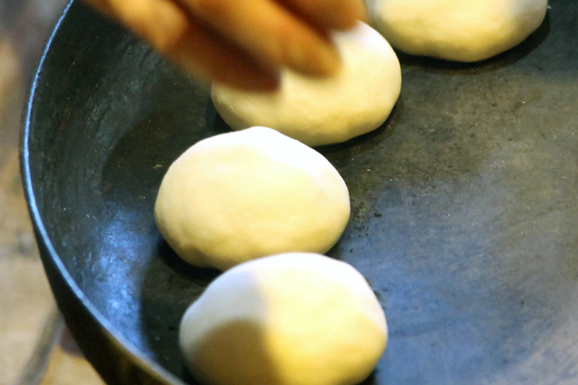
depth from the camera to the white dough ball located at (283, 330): 45.9 cm
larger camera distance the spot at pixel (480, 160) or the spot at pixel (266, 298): the spot at pixel (480, 160)
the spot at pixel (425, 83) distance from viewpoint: 61.3 cm
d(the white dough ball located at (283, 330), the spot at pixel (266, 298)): 1.3 cm
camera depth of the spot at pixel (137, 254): 52.8 cm
